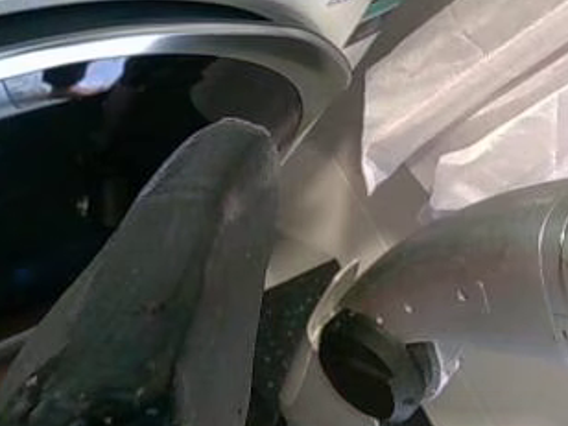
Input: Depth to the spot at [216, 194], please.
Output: 3.1 in.
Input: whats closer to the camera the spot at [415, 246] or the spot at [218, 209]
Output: The spot at [218, 209].
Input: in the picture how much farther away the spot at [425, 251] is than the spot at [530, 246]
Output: 4.1 in.
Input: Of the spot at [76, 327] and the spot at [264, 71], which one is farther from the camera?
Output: The spot at [264, 71].
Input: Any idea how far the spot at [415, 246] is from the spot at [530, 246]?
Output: 5.1 in.
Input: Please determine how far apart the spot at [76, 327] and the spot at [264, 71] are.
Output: 19.2 in.
